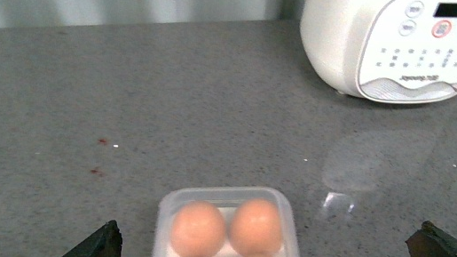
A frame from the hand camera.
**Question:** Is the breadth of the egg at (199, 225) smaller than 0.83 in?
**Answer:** No.

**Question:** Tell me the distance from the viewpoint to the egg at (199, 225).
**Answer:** Around 10 in.

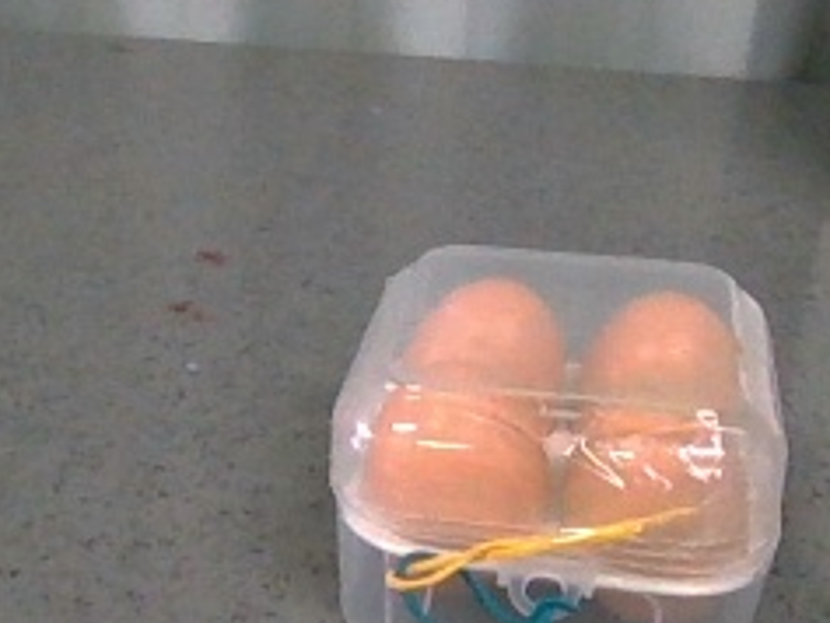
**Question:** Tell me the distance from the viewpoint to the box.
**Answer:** Around 12 in.

